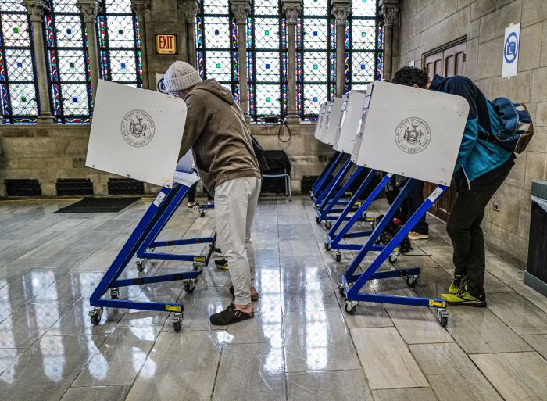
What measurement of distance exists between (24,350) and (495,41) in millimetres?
4237

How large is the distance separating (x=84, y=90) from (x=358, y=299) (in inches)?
241

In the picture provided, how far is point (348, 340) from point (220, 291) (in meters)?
1.06

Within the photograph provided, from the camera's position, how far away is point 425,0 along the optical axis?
5582 millimetres

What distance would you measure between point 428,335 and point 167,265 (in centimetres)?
215

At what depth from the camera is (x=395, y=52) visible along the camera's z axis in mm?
6809

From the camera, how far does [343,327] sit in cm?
251

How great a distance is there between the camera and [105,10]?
689cm

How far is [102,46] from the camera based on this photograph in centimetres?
694

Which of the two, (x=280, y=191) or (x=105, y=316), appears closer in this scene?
(x=105, y=316)

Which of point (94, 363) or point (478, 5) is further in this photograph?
point (478, 5)

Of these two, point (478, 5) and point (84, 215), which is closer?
point (478, 5)

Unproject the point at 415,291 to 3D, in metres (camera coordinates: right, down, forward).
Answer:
(0.99, 0.63, 3.04)

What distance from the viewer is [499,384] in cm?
196

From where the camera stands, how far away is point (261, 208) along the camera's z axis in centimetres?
593

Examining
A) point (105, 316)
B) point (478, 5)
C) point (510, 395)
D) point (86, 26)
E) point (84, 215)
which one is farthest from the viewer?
point (86, 26)

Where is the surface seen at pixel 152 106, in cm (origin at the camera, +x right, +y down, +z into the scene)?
(-65, -50, 233)

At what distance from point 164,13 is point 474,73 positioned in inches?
176

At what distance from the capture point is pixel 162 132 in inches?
92.0

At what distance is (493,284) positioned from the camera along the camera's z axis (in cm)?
312

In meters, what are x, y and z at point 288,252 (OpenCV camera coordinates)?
(0.14, 0.47, 3.96)

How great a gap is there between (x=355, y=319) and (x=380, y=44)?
5.68 metres

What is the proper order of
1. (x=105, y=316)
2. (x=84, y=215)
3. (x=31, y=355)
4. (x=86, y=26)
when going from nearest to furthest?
(x=31, y=355), (x=105, y=316), (x=84, y=215), (x=86, y=26)
